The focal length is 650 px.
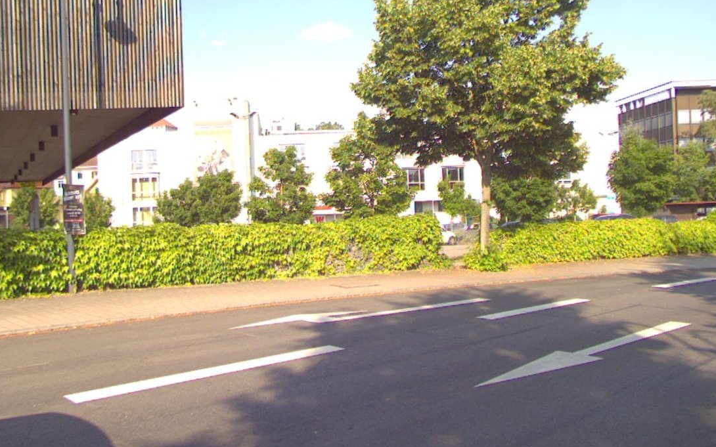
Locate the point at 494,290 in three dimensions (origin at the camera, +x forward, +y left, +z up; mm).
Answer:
(12314, -2424, -1159)

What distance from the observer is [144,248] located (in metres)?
11.7

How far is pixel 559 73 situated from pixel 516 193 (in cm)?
2850

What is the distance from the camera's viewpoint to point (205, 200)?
4496 cm

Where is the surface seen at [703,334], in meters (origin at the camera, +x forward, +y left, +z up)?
(8.35, -4.02, -1.26)

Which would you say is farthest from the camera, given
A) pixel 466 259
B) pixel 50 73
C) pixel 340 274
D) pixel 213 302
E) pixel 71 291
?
pixel 466 259

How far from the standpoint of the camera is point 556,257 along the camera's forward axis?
1847 centimetres

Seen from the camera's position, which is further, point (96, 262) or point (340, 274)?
point (340, 274)

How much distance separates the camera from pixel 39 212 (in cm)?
6589

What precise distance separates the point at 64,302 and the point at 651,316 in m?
8.59

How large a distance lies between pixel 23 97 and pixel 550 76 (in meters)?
10.9

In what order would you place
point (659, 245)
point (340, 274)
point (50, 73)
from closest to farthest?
point (50, 73)
point (340, 274)
point (659, 245)

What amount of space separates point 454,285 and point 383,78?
627cm

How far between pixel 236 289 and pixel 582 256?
36.6 ft

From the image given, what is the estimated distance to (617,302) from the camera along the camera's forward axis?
11.1m

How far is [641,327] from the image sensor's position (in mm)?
8760

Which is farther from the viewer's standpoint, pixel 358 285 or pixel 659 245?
pixel 659 245

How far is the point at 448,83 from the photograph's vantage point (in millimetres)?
16940

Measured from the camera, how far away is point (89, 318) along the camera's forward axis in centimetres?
839

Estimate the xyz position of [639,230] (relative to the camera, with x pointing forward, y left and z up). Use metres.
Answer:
(20.40, -8.13, -0.18)

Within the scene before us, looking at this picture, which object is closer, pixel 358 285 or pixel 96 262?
pixel 96 262

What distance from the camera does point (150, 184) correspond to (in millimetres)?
77075

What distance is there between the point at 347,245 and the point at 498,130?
13.5ft
